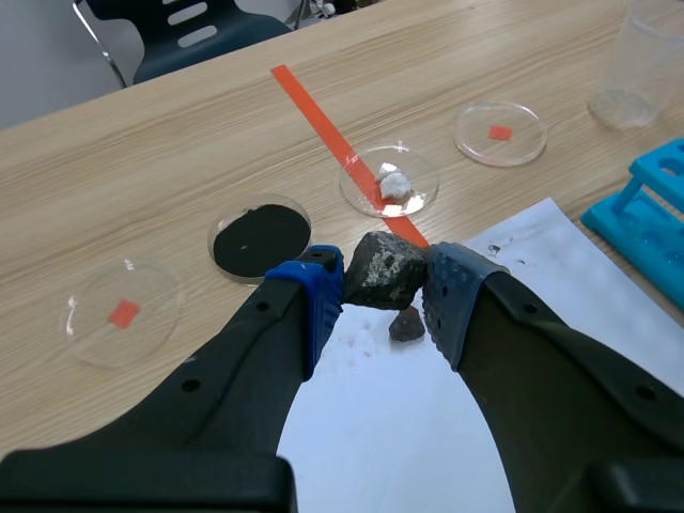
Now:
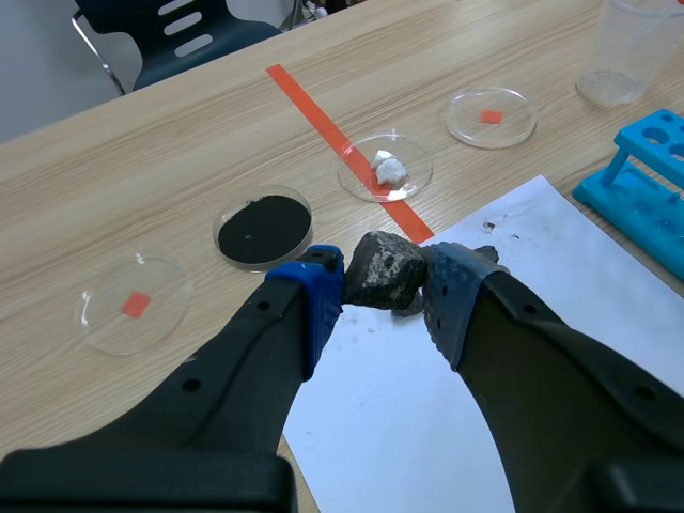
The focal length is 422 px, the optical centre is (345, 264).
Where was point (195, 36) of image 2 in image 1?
[199, 27]
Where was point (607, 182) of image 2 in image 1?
[618, 209]
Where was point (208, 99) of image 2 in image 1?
[210, 99]
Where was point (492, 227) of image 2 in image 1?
[497, 250]
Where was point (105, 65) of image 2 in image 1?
[105, 53]
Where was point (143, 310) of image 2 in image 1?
[131, 320]
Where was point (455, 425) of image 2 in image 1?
[451, 460]
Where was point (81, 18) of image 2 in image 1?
[83, 4]
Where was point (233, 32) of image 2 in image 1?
[239, 25]
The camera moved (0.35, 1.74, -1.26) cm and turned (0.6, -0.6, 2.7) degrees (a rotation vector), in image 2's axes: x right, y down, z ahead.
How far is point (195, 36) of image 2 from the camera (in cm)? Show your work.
Same point in image 1: (199, 27)
Lens distortion: small
Without the rotation = (199, 27) rotated by (-0.6, 0.6, -2.7) degrees = (194, 41)
Disparity in y = 41 − 36 = 5 px, too small to triangulate
Depth by eye ≈ 111.6 cm
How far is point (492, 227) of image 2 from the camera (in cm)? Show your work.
Same point in image 1: (497, 250)
Lens distortion: small
Without the rotation = (497, 250) rotated by (-0.6, 0.6, -2.7) degrees = (501, 247)
Disparity in y = 247 − 227 = 20 px
Pixels from centre = 247 − 264 = -17 px
Depth = (focal length × move down − pixels from centre × move ahead) ÷ disparity = (422 × 1.74 − (-17) × (-1.26)) ÷ 20 = (734.28 − 21.42) ÷ 20 = 712.86 ÷ 20 = 35.6 cm
